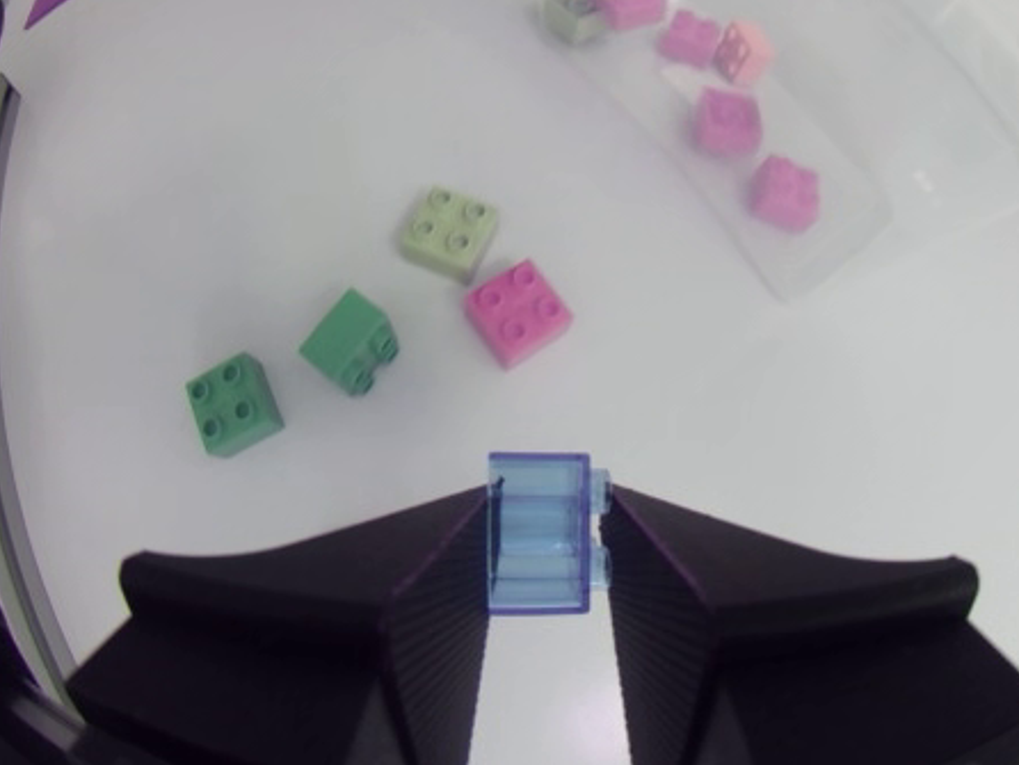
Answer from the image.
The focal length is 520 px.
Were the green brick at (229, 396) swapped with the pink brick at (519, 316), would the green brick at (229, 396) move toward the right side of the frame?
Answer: yes
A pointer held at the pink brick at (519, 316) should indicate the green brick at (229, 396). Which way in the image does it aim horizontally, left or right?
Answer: left
